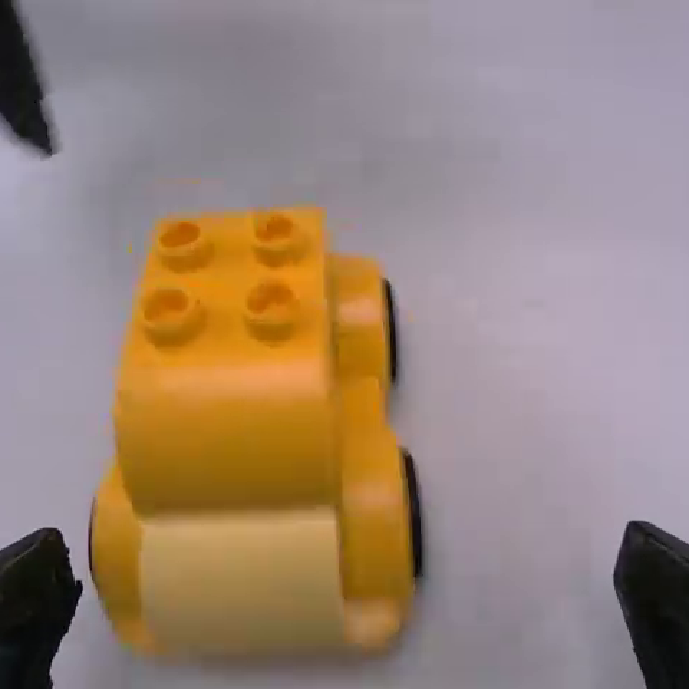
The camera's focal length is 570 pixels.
the yellow block at (231, 582) horizontal side vs hand: left
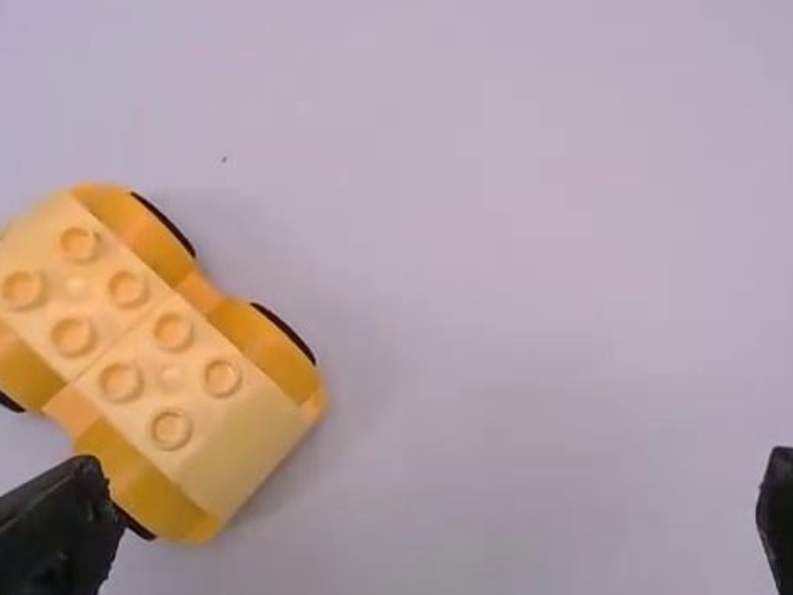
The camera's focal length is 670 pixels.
the studded yellow block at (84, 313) horizontal side vs hand: left
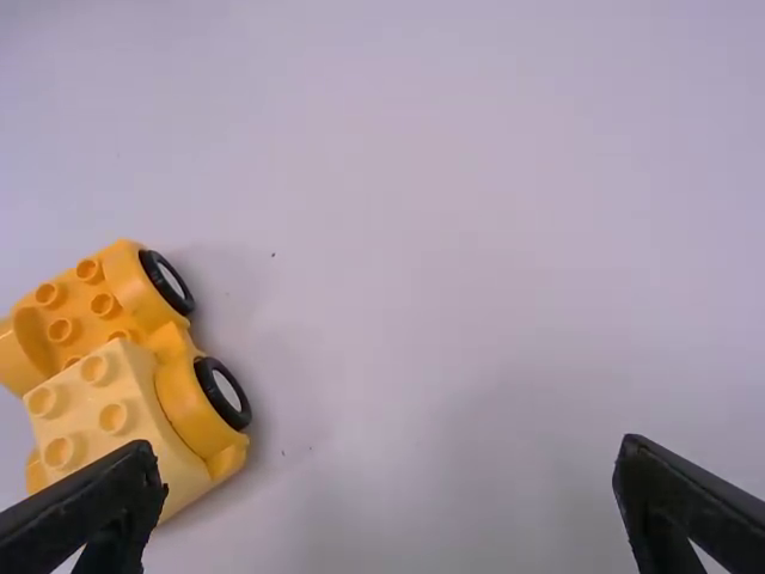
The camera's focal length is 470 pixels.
the pale yellow block horizontal side vs hand: left
